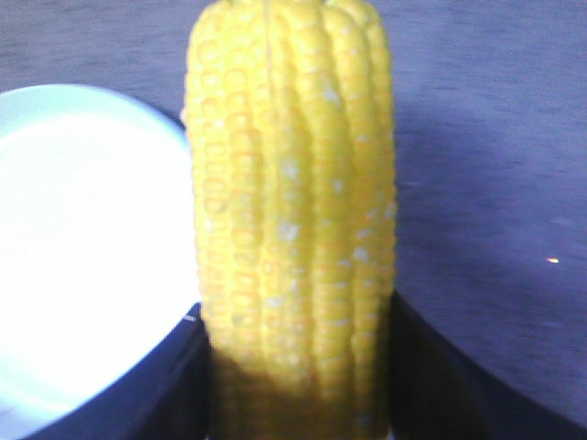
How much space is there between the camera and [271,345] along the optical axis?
3.39 inches

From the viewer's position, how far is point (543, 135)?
238mm

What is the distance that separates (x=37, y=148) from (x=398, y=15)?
0.697ft

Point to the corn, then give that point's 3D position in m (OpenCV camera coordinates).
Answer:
[292,211], at (0.000, 0.000, 0.084)

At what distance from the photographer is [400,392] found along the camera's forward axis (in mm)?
73

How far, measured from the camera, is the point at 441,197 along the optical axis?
23.7 cm

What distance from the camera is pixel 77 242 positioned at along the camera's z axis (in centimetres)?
24.3

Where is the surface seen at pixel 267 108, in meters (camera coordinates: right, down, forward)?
(-0.004, -0.019, 0.085)

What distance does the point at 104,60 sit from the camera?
0.26 m

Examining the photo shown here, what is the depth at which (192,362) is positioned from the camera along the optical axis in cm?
8.2

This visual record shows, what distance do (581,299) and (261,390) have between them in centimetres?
20.4

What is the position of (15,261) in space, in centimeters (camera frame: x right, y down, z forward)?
(-14.8, 2.8, 24.5)

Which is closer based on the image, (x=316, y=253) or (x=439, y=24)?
(x=316, y=253)

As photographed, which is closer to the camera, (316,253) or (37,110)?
(316,253)

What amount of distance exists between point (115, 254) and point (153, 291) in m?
0.03

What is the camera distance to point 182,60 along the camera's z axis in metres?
0.25

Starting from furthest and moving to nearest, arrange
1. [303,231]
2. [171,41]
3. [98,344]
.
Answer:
[171,41], [98,344], [303,231]
